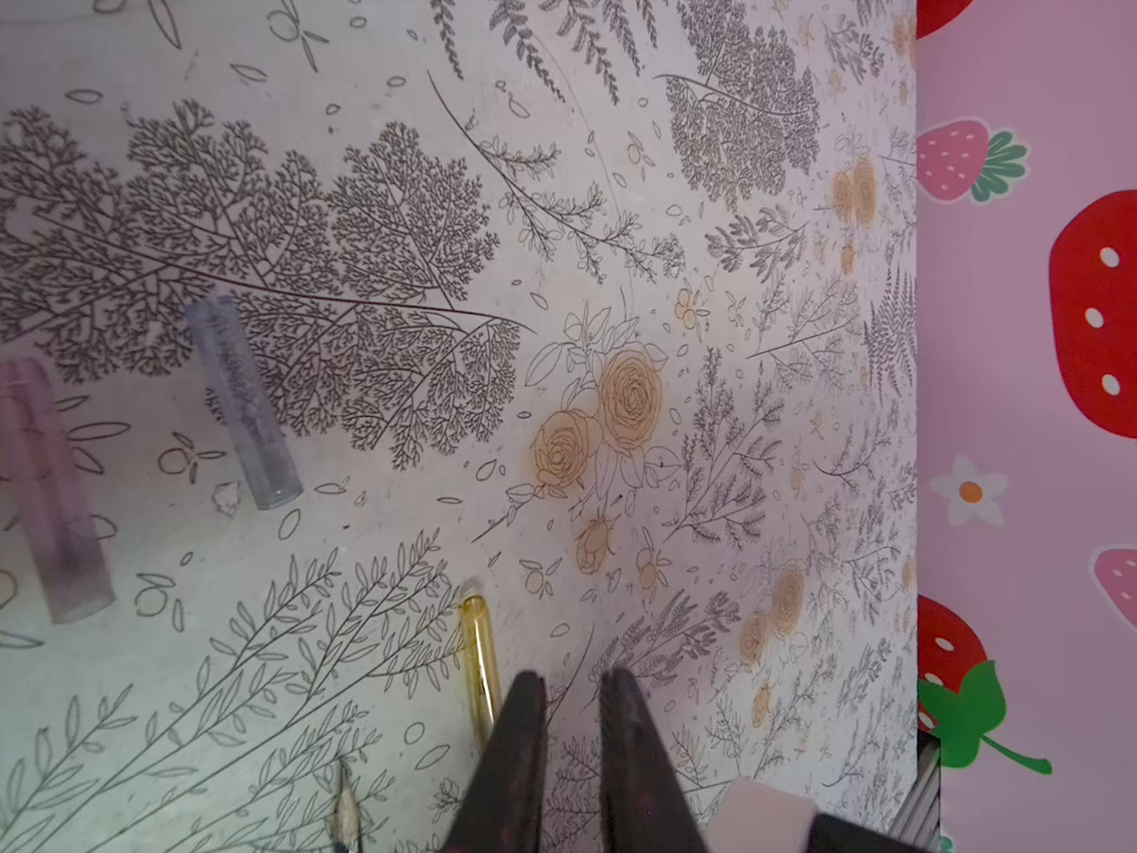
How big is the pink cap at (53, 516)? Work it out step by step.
Real size: about 4.8 cm
Opposite edges: (5, 361), (84, 616)
Size in the image = sqrt((84 - 5)^2 + (616 - 361)^2) = 267 px
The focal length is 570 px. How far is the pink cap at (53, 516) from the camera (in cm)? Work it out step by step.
Distance = focal length * real size / size in the image = 570 * 4.8 / 267 = 10.2 cm
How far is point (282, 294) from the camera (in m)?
0.136
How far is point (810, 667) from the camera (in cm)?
34.6
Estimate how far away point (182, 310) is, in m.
0.122
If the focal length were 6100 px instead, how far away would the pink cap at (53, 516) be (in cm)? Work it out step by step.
Distance = focal length * real size / size in the image = 6100 * 4.8 / 267 = 109.7 cm
